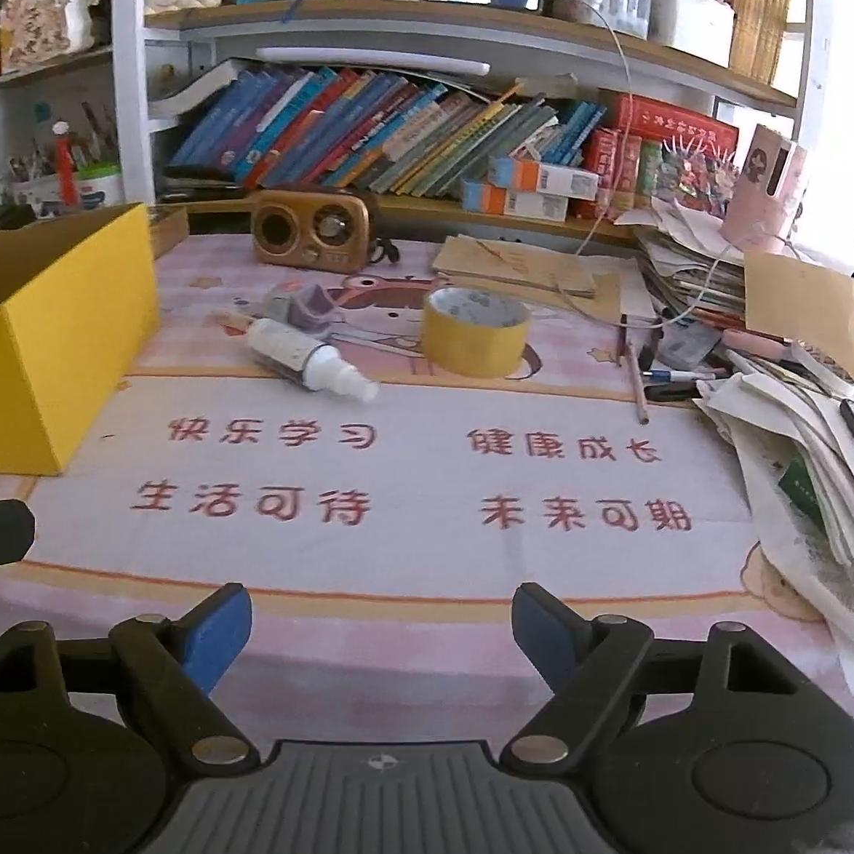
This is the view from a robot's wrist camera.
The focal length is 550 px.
1. How far is the pencil at (636, 374) to the bottle at (303, 357)? (Unit: centimeters) Roughly is fine.
27
2. i need the depth for the bottle
(Unit: centimeters) Roughly is fine.
36
3. What is the depth value of the pencil? (Unit: centimeters) Roughly is fine.
42
4. Quick check: width of the tape roll? (Unit: centimeters) Roughly is fine.
8
5. Camera-to-tape roll range? (Unit: centimeters) Roughly is fine.
38
